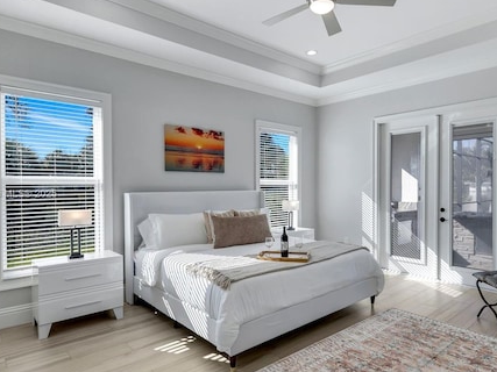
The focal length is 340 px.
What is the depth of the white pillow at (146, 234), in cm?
381.1
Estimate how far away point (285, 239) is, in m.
3.188
